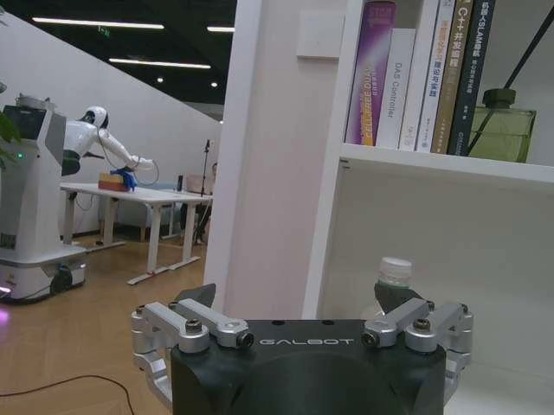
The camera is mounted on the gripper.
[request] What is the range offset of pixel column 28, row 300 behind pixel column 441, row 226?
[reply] 1.6 metres
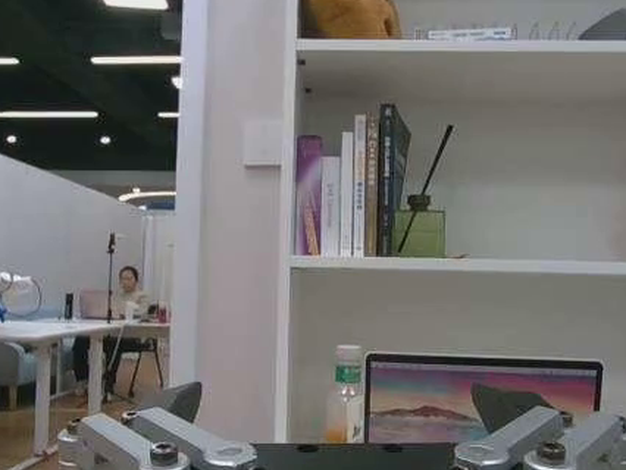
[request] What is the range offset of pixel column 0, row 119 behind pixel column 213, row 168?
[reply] 5.8 metres
